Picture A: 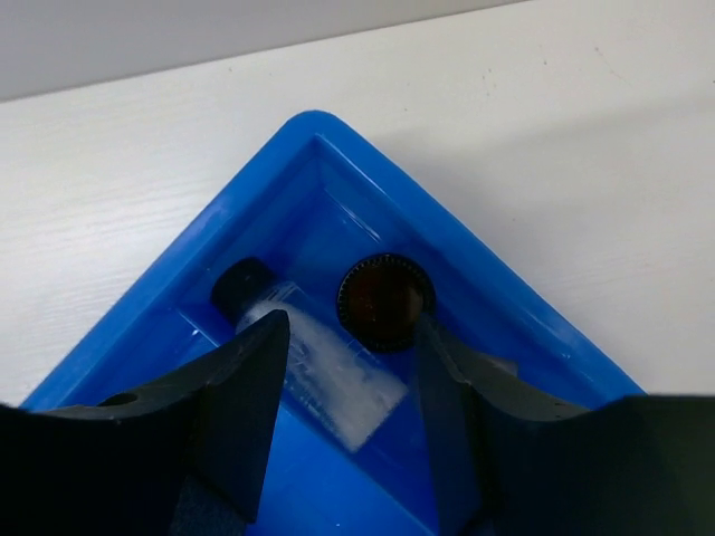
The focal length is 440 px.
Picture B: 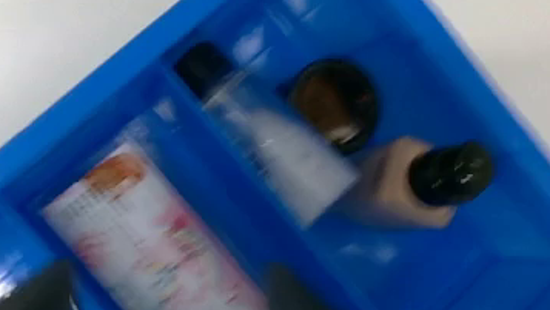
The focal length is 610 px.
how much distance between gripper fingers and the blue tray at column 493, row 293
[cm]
approx 20.2 centimetres
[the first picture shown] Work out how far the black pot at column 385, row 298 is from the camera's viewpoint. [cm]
About 19.3 centimetres from the camera.
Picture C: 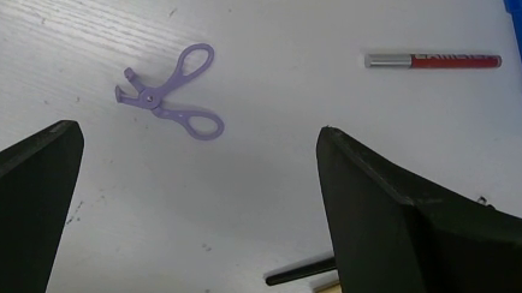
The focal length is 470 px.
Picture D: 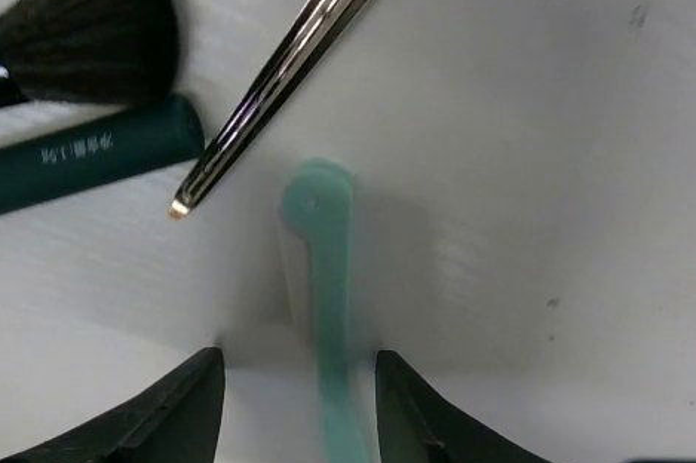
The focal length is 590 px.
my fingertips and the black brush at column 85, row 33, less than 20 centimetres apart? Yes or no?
Yes
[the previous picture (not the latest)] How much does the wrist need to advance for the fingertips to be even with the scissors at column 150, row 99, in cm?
Approximately 16.6 centimetres.
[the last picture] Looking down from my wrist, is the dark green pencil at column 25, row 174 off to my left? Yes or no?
Yes
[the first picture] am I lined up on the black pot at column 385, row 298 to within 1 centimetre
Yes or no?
No
